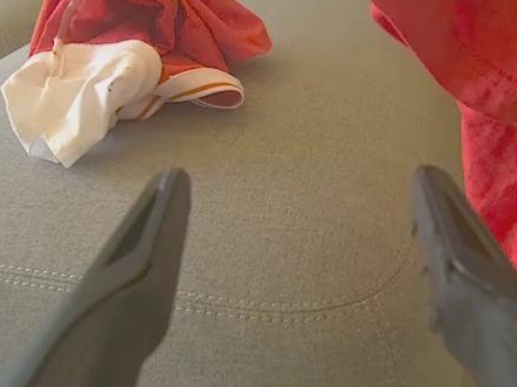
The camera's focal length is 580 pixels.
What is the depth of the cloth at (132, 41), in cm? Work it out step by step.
Physical size ≈ 20.6 cm
Endpoints: (1, 87), (239, 4)
Size in the image = √((239 − 1)² + (87 − 4)²) = 252 px
Distance = focal length × physical size ÷ size in the image = 580 × 20.6 ÷ 252 = 47.4 cm
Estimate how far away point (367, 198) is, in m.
0.397
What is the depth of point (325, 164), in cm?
41.9
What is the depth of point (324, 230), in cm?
36.9
